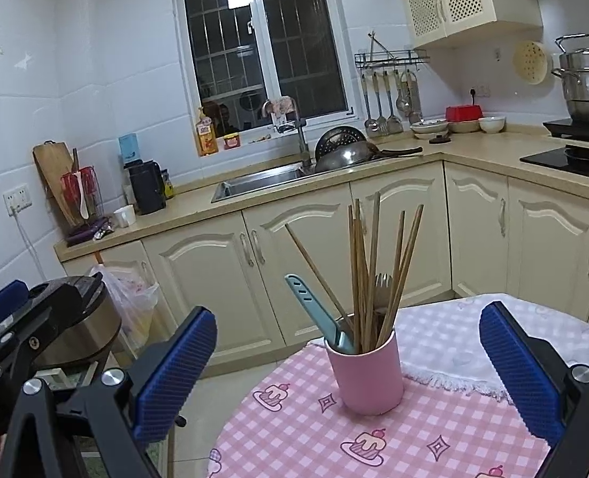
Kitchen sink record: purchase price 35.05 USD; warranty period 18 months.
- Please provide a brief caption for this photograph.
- Chopsticks in a pink container in a kitchen
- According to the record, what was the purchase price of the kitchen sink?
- 35.05 USD
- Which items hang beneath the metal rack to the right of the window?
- Several long-handled cooking utensils, such as ladles, hang beneath the rack.
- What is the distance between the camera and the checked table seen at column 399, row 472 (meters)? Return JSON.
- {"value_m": 0.28}
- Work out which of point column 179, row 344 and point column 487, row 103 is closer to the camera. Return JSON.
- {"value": "point column 179, row 344"}
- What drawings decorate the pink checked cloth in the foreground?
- The cloth is decorated with drawings of cupcake-like desserts and four-pointed stars.
